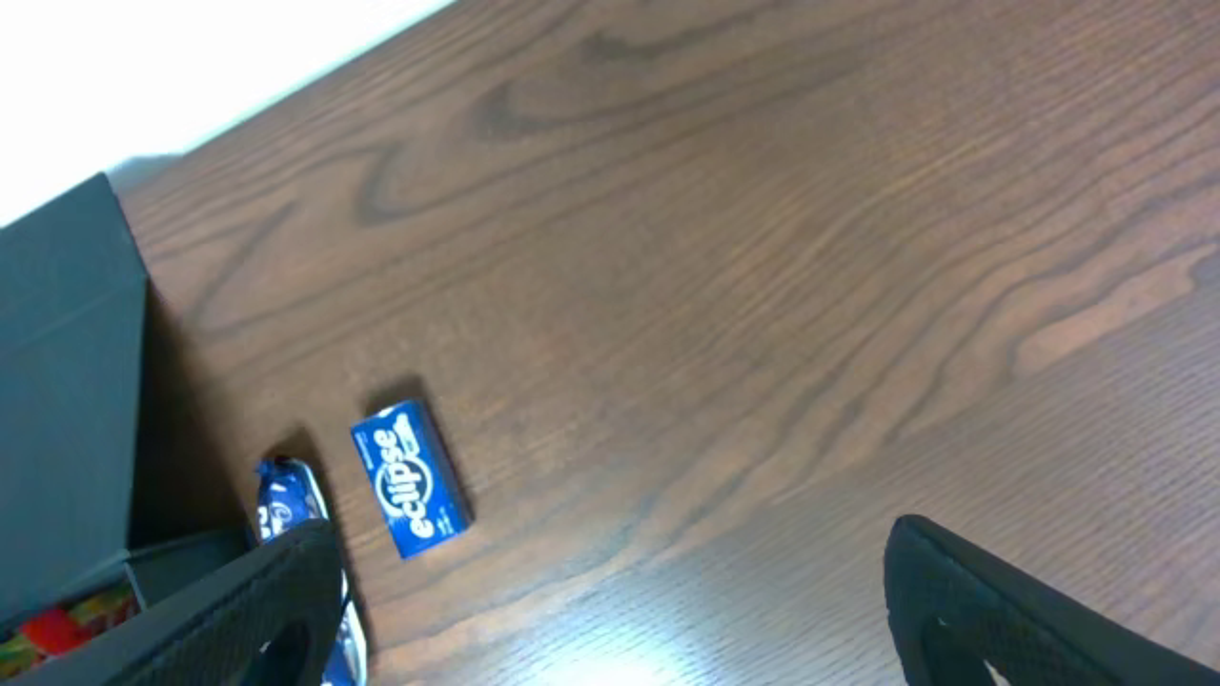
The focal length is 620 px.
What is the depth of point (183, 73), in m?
0.370
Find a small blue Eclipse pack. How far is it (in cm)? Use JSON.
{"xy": [395, 437], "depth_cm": 33.3}
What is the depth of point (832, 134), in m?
0.348
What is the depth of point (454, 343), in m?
0.358
